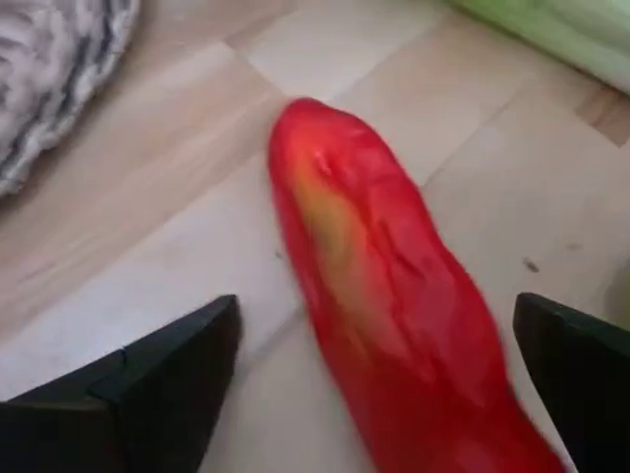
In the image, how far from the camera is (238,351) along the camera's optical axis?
0.108 meters

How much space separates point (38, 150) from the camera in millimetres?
119

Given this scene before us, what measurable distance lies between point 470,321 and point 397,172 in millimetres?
39

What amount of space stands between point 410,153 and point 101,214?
0.313 ft

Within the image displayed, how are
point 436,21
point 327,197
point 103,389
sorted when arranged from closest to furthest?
point 103,389 < point 327,197 < point 436,21

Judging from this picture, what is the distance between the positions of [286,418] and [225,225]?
5.4cm

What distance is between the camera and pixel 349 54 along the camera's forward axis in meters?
0.156

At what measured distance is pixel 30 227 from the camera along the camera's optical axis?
4.52 inches

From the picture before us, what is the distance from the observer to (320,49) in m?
0.155

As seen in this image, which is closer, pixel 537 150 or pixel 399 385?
pixel 399 385

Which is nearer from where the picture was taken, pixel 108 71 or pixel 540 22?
pixel 108 71

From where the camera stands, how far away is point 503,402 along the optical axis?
0.259 ft

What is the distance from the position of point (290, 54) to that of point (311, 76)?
0.012 metres

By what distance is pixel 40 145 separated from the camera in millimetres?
120

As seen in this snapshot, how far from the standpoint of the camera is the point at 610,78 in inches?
6.21

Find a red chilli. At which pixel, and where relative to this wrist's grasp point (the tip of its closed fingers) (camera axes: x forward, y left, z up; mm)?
(370,302), offset (-22, 4, 6)

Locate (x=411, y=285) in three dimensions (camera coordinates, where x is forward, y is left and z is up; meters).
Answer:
(0.088, -0.020, -0.010)

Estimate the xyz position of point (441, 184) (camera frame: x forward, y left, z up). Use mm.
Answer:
(137, -41, 17)
